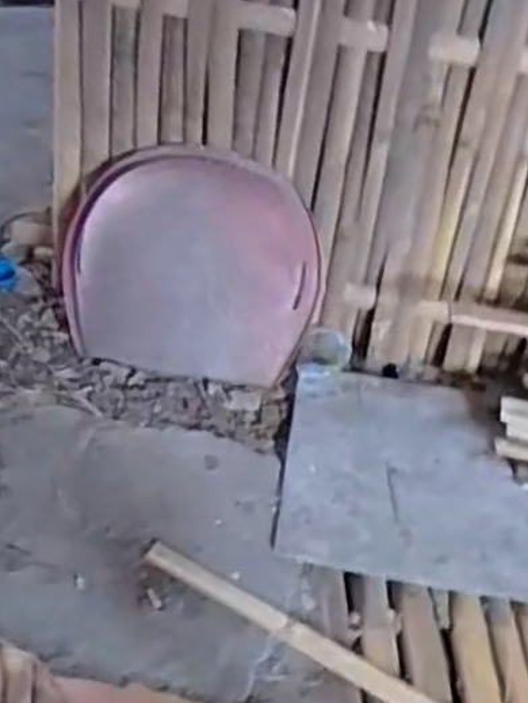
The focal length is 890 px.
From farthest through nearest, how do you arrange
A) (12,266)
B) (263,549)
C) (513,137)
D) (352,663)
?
(12,266) → (513,137) → (263,549) → (352,663)

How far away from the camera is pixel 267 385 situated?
5.298 ft

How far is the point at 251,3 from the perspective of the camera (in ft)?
4.772

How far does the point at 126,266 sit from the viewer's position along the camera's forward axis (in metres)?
1.596

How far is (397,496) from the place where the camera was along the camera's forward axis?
58.56 inches

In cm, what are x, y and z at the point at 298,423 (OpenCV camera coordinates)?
(6.1, 12.7, 157.6)

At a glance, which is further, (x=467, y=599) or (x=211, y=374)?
(x=211, y=374)

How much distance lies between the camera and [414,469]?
1517mm

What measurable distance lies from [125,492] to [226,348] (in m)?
0.359

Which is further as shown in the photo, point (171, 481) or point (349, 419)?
point (349, 419)

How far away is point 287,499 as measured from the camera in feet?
4.696

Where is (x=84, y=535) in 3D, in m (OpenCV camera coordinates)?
(-0.263, 0.269, 1.301)

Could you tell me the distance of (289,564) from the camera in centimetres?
132.8

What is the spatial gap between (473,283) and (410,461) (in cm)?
34.9

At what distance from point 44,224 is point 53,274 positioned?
10.1 cm

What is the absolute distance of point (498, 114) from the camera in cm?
149.6

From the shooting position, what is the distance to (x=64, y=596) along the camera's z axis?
48.87 inches

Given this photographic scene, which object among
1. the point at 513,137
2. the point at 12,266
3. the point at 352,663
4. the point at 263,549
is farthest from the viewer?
the point at 12,266

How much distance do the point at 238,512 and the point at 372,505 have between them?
0.225m

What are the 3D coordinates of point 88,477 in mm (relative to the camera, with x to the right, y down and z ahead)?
(-272, 195, 1378)

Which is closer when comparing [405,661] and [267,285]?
[405,661]

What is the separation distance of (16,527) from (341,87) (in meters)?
0.893

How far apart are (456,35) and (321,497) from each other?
777 mm
